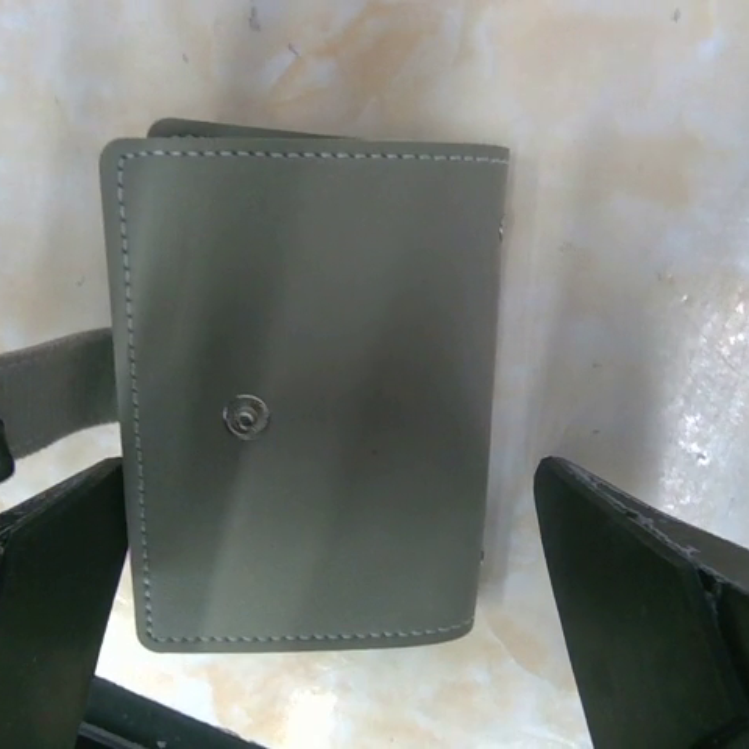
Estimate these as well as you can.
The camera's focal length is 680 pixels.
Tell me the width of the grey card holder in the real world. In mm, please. Best guess: 74 mm.
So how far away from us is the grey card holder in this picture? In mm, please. I'd estimate 126 mm.
